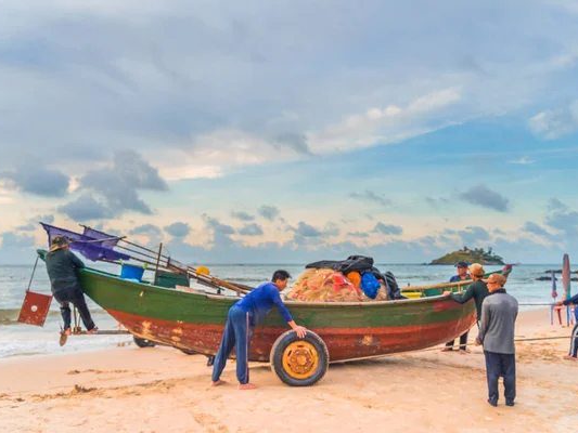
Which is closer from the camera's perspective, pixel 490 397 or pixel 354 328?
pixel 490 397

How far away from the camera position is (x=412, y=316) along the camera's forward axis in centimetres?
749

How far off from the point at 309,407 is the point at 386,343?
2.26 m

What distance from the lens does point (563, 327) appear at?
48.4ft

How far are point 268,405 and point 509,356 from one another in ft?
9.59

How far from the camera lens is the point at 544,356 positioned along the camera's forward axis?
9362 mm

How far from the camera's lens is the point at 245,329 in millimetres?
6310

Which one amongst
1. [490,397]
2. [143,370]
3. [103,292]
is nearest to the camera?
[490,397]

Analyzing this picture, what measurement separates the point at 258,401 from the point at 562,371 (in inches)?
213

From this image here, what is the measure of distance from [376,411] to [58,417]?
11.8 feet

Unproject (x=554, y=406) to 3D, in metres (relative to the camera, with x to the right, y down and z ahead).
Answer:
(3.26, 2.34, 5.86)

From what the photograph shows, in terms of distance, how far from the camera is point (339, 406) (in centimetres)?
563

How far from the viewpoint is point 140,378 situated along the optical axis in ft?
27.4

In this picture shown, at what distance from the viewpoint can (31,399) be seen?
637 cm

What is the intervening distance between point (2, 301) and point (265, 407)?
85.8ft

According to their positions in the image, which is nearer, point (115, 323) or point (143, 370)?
point (143, 370)

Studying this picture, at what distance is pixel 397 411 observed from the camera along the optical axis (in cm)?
550

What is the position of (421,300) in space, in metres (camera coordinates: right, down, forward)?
(2.06, 1.31, 7.46)

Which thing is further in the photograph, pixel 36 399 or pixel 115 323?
pixel 115 323

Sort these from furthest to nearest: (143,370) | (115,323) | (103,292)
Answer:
(115,323) > (143,370) > (103,292)

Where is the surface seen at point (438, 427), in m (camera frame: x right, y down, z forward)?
(1.58, 2.22, 5.04)

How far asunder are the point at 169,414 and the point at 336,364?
3.14 m

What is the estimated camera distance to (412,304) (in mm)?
7437
